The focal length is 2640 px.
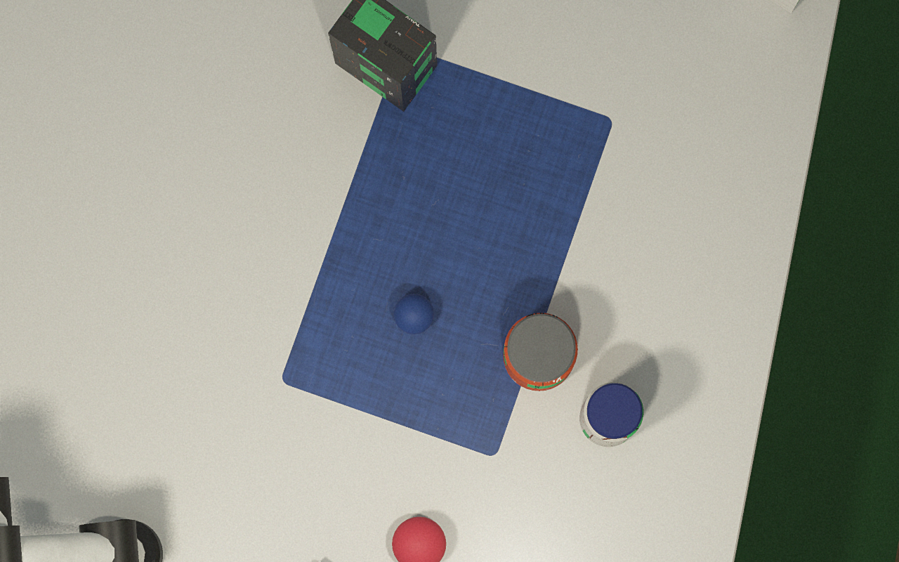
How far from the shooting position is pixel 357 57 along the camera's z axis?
2.69m

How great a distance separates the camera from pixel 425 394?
2790 millimetres

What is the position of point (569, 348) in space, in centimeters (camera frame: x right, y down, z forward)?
(12.3, 6.9, 269.9)

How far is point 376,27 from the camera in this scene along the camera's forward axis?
267.4cm

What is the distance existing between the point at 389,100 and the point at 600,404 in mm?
415

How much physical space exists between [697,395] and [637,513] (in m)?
0.14

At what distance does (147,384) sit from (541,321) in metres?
0.43

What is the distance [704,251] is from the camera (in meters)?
2.81

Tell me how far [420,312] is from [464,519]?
0.731 ft

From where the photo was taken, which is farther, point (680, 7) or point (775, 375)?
point (775, 375)

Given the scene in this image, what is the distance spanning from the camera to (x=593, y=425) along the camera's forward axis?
2.66 m

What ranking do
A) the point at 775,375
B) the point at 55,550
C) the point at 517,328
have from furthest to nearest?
the point at 775,375
the point at 517,328
the point at 55,550

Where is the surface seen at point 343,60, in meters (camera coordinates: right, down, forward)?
(-0.112, -0.232, 2.772)

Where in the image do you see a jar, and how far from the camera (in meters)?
(611, 414), 2.659 meters

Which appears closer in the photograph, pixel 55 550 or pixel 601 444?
pixel 55 550

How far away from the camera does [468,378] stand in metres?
2.79

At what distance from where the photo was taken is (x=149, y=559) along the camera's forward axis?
107.77 inches

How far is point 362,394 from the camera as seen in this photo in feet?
9.16
